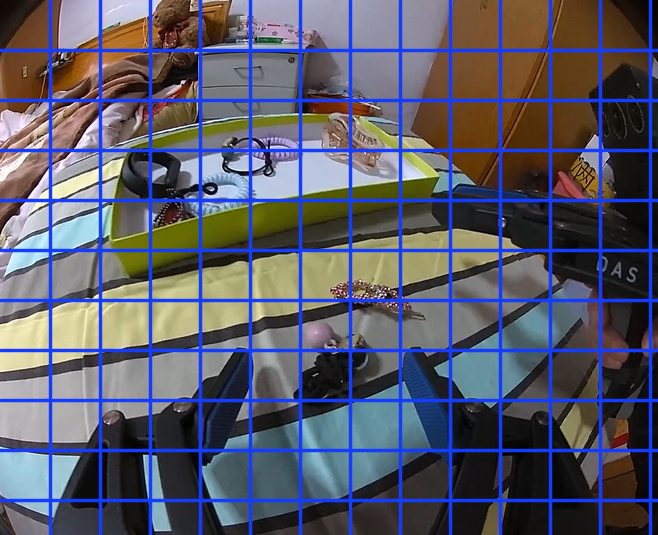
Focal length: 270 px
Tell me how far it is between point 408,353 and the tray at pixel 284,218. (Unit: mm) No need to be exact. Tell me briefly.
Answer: ~119 mm
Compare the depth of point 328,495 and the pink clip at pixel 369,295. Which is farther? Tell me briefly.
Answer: The pink clip at pixel 369,295, I'd say.
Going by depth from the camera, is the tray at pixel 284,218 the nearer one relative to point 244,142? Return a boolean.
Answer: true
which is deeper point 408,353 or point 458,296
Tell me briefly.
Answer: It's point 458,296.
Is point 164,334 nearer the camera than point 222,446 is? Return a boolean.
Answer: false
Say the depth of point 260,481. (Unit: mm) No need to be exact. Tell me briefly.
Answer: 90 mm or so.
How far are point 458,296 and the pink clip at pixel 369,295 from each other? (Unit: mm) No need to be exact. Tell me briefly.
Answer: 79 mm
